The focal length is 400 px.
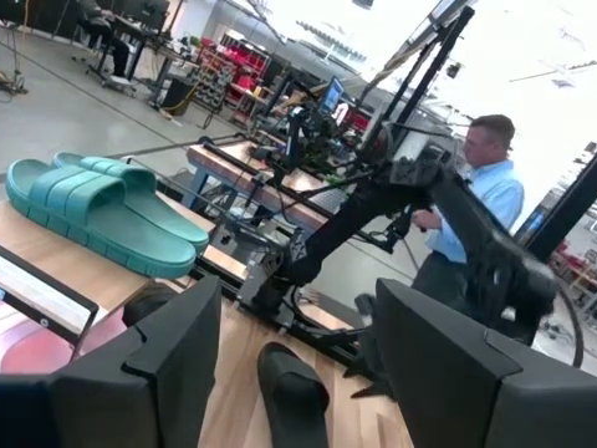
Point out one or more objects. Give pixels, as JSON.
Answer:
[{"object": "person", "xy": [489, 174]}]

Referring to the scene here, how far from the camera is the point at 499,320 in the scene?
48.2 centimetres

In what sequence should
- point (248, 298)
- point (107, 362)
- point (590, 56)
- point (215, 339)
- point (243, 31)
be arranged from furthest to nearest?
point (243, 31) → point (590, 56) → point (248, 298) → point (215, 339) → point (107, 362)

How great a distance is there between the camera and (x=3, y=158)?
2511mm

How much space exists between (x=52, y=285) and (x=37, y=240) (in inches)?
3.37

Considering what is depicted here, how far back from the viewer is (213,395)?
56.8cm

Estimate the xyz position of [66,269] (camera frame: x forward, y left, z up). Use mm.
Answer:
(410, 248, -48)

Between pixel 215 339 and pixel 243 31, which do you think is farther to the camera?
pixel 243 31

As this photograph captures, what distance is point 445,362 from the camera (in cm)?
7.2

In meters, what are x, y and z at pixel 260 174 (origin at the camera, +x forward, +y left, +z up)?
(1.840, 0.177, 0.224)

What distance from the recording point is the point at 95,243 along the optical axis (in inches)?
17.88

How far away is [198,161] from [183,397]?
1847mm

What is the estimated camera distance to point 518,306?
0.483m

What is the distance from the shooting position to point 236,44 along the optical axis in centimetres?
476.2

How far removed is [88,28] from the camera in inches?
188.41

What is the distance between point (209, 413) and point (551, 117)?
4847mm

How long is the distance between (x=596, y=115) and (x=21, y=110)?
542.4cm

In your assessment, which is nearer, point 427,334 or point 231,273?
point 427,334
